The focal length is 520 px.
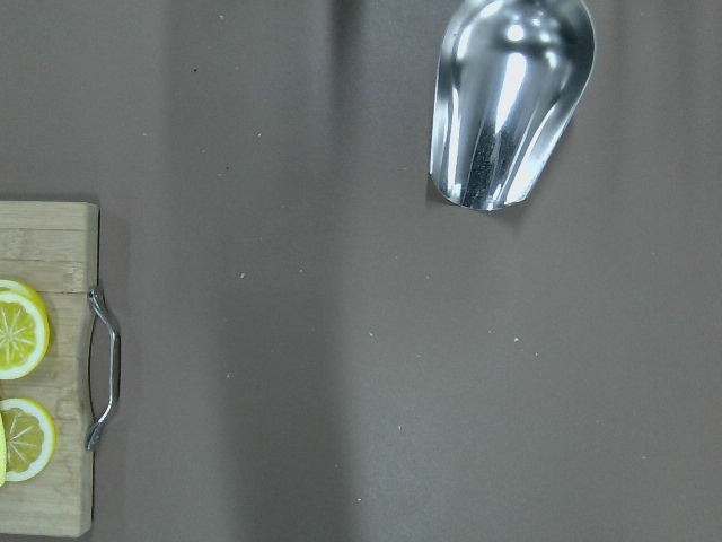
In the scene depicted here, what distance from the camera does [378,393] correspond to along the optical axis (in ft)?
1.234

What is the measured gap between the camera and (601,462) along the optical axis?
0.369 m

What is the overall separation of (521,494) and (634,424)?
3.69 inches

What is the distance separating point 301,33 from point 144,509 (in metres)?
0.368

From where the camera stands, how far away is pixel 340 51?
1.241 feet

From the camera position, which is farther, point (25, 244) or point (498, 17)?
point (25, 244)

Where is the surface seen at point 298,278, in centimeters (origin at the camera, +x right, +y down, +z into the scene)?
(-4.6, 0.7, 37.9)

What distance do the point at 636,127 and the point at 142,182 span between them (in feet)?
1.174

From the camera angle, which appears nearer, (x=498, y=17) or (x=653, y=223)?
(x=498, y=17)

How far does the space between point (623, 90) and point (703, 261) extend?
5.22 inches

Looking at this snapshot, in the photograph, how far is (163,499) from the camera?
1.257ft

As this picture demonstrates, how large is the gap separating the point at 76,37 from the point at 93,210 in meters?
0.132

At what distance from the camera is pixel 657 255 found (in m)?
0.367

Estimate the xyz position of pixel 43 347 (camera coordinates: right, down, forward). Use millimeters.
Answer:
(-217, 53, 354)

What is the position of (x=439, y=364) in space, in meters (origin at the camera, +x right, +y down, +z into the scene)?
(0.055, 0.068, 0.374)

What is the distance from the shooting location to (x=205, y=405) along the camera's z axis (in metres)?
0.382

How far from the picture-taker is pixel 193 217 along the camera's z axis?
38.3cm

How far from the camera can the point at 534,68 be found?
1.127 feet

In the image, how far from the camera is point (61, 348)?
36.9cm

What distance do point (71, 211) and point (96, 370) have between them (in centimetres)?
11.7

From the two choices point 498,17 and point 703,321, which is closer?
point 498,17
